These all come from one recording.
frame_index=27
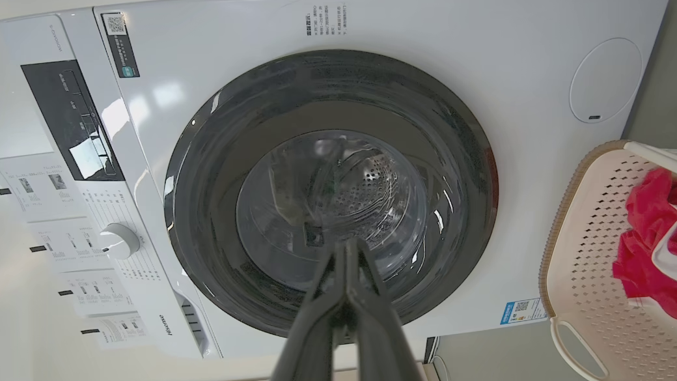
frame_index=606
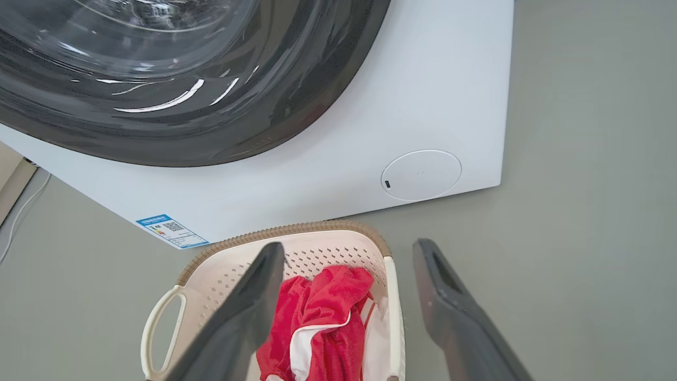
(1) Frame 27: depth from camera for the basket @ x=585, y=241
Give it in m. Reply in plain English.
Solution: Around 0.488 meters.
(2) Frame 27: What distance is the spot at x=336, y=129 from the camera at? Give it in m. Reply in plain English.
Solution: The camera is 0.477 meters from the spot at x=336, y=129.
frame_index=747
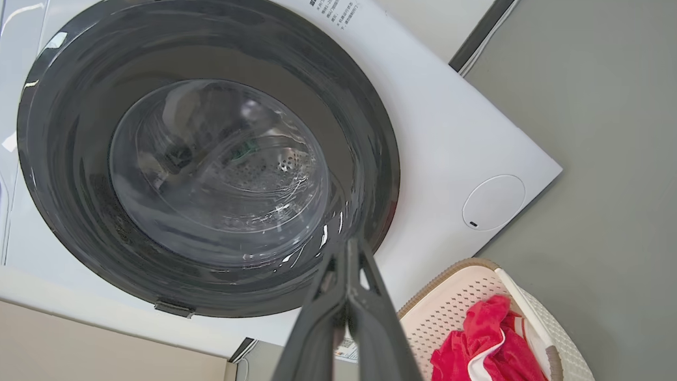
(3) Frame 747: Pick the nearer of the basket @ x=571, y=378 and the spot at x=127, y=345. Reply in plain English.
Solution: Closer: the basket @ x=571, y=378
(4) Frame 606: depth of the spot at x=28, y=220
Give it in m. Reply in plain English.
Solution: I'd say 1.109 meters.
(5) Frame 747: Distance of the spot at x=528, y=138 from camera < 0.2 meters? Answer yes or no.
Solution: no
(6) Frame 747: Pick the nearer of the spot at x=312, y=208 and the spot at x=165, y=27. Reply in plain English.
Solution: Looks like the spot at x=165, y=27.
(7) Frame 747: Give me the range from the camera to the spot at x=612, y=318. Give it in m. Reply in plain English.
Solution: Around 0.385 meters.
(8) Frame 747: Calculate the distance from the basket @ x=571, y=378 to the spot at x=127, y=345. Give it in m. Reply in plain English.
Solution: About 1.723 meters apart.
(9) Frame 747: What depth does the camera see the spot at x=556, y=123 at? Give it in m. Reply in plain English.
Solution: Maybe 0.608 meters.
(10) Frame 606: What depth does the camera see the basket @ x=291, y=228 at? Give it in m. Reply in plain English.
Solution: I'd estimate 0.406 meters.
